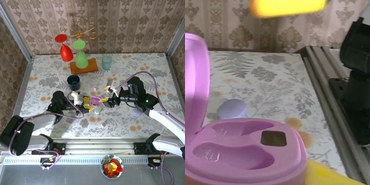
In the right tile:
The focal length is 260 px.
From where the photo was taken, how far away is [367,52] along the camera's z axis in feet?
1.309

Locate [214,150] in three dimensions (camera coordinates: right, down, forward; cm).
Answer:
(-2.0, 1.8, 7.7)

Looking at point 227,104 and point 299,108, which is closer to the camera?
point 227,104

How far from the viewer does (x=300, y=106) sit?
480 mm

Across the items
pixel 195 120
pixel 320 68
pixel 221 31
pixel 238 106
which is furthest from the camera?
pixel 221 31

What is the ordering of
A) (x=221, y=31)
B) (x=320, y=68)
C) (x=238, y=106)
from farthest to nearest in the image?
(x=221, y=31) → (x=320, y=68) → (x=238, y=106)

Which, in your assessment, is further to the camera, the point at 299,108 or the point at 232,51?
the point at 232,51

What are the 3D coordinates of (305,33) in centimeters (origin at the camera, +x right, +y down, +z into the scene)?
(7.8, -16.7, 73.5)

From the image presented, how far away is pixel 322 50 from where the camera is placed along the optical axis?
0.726 metres

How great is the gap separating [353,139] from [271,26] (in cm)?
41.8

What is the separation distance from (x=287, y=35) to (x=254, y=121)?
2.152ft

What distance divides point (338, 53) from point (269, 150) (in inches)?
26.59

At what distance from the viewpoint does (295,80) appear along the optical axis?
1.868ft

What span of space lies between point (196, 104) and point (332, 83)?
46.8 cm

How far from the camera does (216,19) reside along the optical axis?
0.690 metres

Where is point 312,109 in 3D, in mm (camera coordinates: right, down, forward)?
(61, 30, 475)

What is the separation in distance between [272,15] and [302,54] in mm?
640

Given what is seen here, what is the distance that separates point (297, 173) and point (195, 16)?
69.4 centimetres

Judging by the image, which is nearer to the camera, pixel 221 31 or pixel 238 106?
pixel 238 106

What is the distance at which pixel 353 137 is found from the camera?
420 millimetres

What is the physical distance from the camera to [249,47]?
0.740 meters

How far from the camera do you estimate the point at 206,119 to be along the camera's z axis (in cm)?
41.8

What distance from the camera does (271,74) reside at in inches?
22.91
